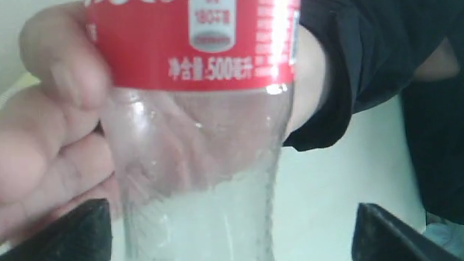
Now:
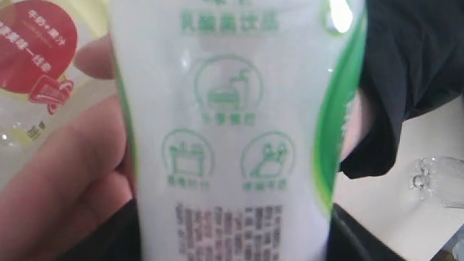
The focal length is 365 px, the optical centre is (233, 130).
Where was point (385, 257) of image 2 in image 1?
on the gripper
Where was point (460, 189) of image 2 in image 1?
hidden
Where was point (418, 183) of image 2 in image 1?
hidden
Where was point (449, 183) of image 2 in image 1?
hidden
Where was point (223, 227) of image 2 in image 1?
out of view
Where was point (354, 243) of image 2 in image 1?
on the gripper
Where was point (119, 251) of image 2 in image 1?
on the gripper
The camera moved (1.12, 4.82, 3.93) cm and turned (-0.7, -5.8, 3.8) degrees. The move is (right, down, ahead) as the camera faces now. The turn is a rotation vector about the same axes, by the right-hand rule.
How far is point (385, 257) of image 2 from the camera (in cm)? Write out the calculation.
Same point in image 1: it moves with the camera, so can't triangulate
Depth ≈ 8.4 cm
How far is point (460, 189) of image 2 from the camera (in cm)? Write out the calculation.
Same point in image 1: hidden, so can't triangulate
Depth ≈ 54.2 cm
